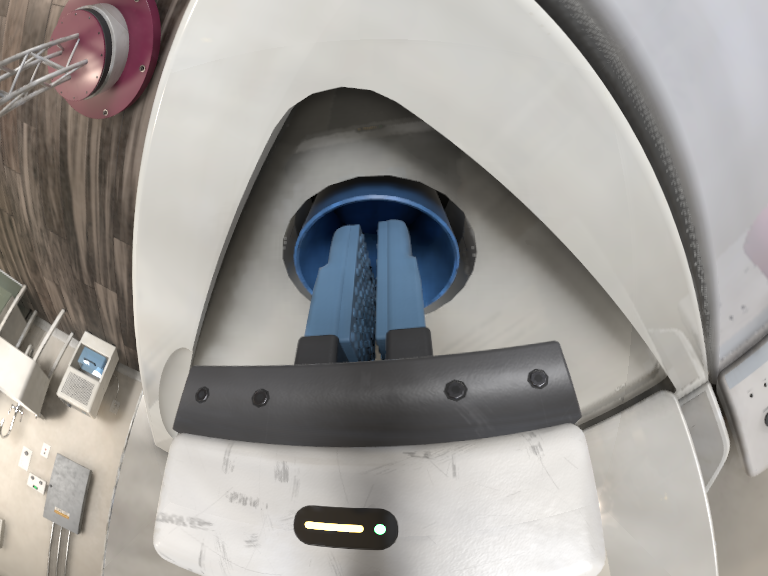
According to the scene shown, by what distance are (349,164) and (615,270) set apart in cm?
11.0

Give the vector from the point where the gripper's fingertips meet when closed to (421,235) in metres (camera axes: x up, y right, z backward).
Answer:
(0.017, 0.023, -0.041)

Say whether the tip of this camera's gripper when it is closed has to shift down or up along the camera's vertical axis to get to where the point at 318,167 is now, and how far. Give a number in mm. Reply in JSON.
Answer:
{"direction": "up", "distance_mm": 27}

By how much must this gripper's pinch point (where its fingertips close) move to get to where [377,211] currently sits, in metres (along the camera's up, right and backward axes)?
(0.032, -0.001, -0.048)

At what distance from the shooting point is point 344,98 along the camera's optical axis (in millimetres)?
80

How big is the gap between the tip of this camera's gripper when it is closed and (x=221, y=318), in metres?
0.093

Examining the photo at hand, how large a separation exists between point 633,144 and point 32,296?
11.322 feet

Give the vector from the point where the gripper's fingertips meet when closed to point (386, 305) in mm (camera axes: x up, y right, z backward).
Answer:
(-17, 3, 42)

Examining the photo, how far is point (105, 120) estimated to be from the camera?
0.767 metres

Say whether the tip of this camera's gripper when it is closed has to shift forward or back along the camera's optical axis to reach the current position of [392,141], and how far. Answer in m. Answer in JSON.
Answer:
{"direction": "back", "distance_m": 0.040}

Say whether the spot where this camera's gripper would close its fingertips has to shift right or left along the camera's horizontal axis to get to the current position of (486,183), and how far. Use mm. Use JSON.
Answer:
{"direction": "right", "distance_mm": 38}

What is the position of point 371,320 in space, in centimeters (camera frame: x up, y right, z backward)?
(-1.2, -0.5, -12.0)

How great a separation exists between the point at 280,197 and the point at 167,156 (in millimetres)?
43

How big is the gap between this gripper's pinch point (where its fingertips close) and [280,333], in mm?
73

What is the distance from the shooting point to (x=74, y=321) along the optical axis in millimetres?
1741

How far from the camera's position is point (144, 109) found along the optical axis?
2.558 ft

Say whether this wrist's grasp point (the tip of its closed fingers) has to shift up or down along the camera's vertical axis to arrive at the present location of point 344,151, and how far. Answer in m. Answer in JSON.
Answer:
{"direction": "up", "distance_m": 0.031}

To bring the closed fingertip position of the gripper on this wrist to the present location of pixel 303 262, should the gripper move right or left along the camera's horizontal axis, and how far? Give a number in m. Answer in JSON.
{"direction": "left", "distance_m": 0.032}

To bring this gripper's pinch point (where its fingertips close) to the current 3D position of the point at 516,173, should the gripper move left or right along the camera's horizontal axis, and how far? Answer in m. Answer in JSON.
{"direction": "right", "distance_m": 0.039}

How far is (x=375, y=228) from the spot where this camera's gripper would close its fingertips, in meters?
0.061
